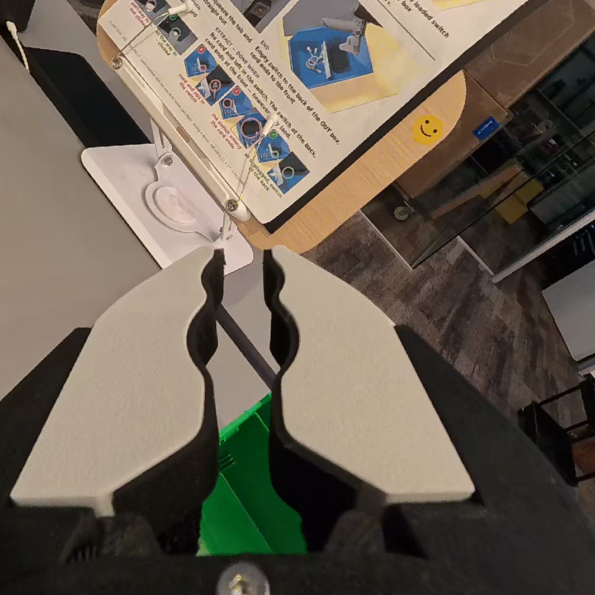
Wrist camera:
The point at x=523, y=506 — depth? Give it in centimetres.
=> Approximately 6.7 centimetres.
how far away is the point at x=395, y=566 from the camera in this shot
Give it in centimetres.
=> 5.5 centimetres from the camera.
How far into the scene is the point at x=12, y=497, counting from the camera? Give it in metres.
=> About 0.061 metres from the camera.
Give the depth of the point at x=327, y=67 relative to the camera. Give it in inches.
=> About 15.9 inches from the camera.
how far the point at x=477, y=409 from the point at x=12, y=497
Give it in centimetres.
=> Straight line: 7.4 centimetres.
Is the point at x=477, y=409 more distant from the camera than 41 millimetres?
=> Yes
